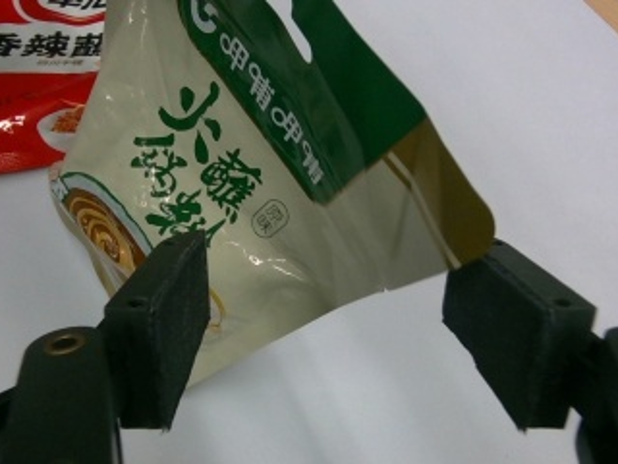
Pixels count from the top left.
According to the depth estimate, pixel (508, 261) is 8.4 cm from the camera.
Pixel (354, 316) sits 21.5 cm from the camera.
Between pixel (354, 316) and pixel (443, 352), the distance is 4.8 cm.
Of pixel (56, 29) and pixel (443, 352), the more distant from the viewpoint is pixel (56, 29).
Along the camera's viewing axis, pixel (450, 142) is 26.8 cm out.
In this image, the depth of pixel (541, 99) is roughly 29.2 cm.
